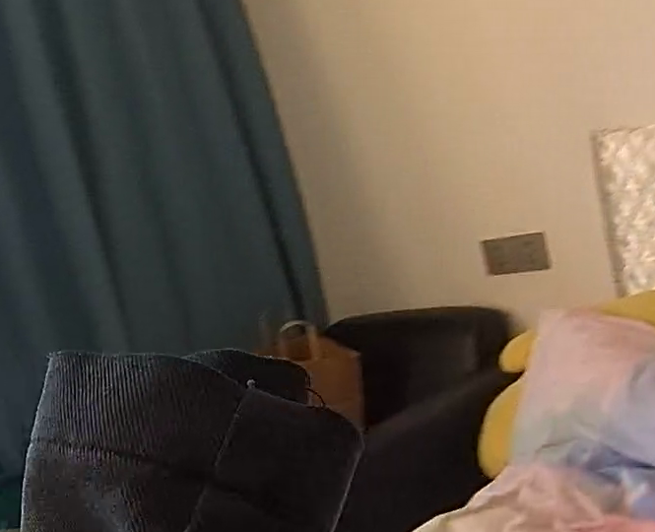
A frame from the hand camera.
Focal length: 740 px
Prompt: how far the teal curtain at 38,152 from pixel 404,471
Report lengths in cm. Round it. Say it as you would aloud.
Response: One hundred seven centimetres.

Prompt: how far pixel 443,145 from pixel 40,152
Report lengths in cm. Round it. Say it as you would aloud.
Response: Ninety-two centimetres.

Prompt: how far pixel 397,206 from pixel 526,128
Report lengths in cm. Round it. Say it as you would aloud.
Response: Forty-four centimetres.

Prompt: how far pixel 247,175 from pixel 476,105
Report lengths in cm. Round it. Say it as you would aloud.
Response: Sixty-seven centimetres.

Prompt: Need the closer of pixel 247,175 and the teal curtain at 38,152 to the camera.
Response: The teal curtain at 38,152.

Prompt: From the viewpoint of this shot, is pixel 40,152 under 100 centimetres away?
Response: Nope.

